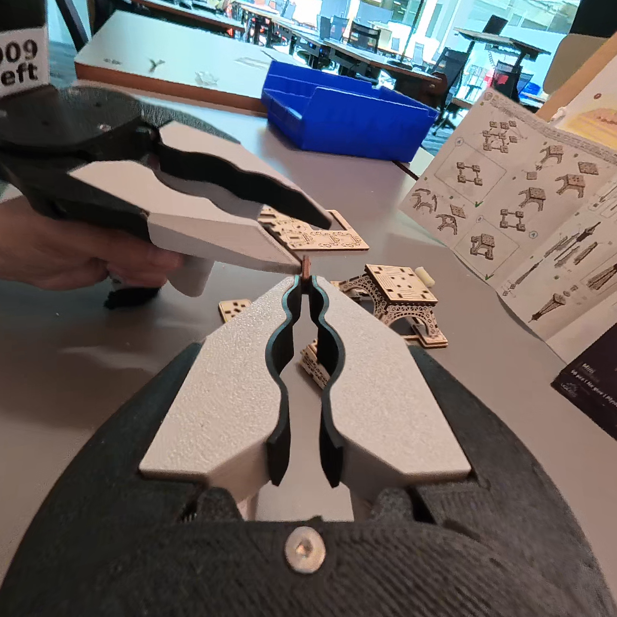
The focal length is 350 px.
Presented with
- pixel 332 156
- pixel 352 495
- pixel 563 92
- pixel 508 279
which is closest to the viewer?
pixel 352 495

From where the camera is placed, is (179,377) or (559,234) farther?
(559,234)

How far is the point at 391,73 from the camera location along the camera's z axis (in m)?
3.115

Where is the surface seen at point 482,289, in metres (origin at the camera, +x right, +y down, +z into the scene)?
(0.195, -0.021, 0.391)

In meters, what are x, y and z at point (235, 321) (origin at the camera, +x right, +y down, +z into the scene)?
(-0.022, 0.004, 0.103)

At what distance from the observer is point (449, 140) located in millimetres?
430

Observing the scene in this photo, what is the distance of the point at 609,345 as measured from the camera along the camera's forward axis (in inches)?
11.04

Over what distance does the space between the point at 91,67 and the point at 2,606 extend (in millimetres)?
842

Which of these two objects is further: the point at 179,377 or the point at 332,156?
the point at 332,156

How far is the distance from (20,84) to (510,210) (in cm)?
43.3

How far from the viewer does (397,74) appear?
313.9 centimetres

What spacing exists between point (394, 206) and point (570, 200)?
22.0 centimetres

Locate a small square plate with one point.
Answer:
(234, 308)

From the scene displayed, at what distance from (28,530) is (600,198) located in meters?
0.446

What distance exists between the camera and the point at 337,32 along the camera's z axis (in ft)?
15.223

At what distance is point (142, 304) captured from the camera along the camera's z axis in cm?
24.7

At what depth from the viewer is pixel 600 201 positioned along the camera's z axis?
0.329 m

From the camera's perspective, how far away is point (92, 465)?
6.4cm
